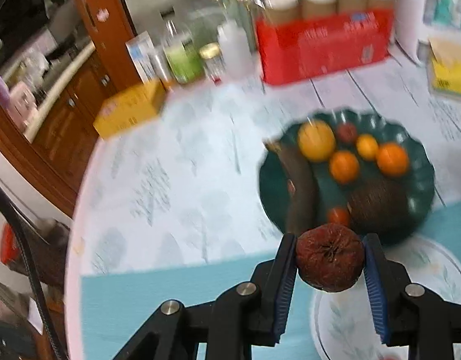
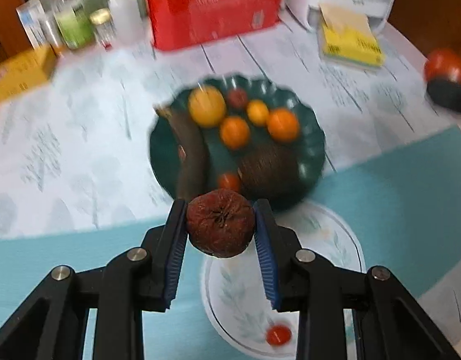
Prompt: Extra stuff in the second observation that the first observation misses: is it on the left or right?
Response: Right

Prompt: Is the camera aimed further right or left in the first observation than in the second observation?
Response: Left

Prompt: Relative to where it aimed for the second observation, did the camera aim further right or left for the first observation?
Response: Left

